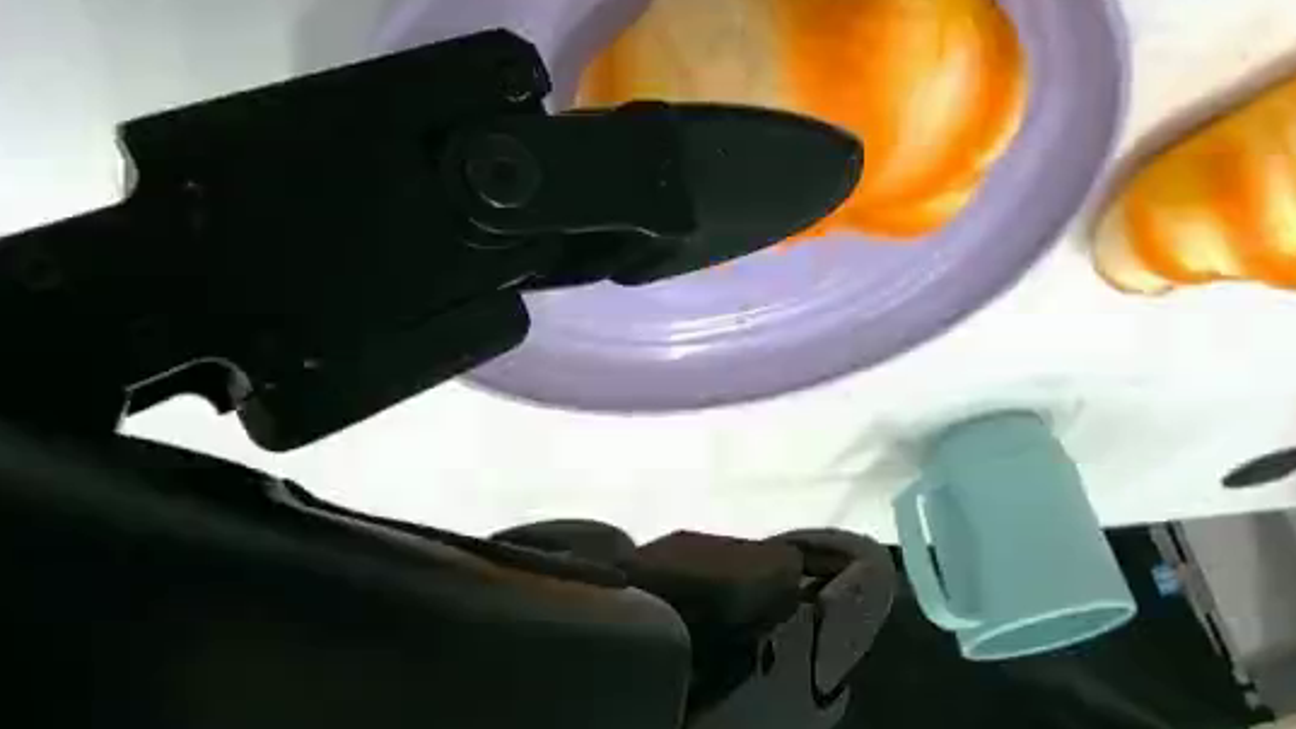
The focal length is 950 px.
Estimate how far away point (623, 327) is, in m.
0.300
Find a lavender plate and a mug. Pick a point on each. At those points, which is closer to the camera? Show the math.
Lavender plate: pixel (783, 319), depth ≈ 31.4 cm
Mug: pixel (1007, 553), depth ≈ 40.2 cm
Comparison: 31.4 < 40.2
Closer to the camera: lavender plate
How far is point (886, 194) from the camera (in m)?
0.203
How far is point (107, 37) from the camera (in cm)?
19.1
